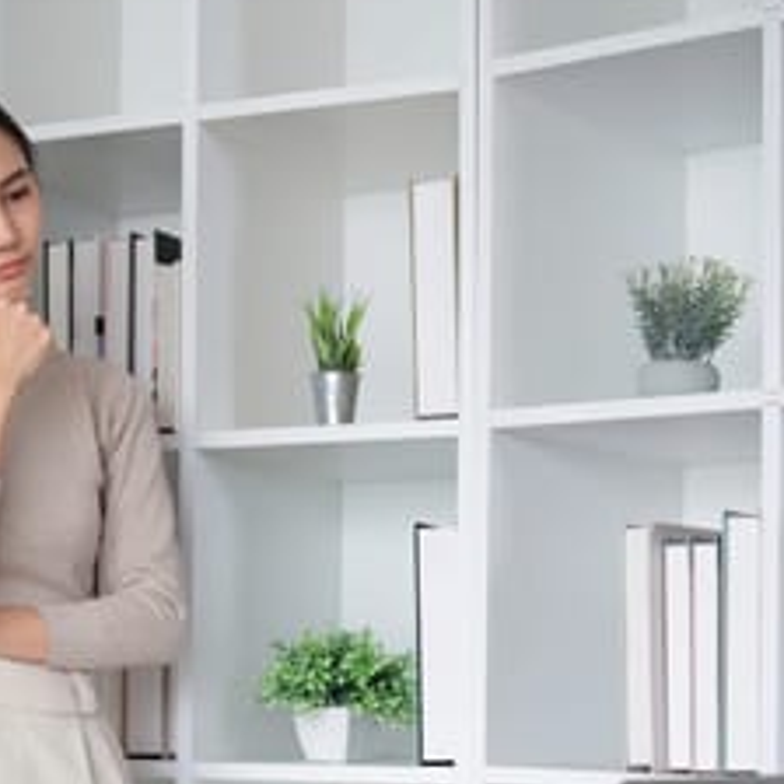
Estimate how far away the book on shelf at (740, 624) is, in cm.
265.6
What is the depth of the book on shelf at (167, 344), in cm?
312.9
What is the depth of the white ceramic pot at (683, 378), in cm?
276.8
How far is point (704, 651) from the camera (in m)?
2.691
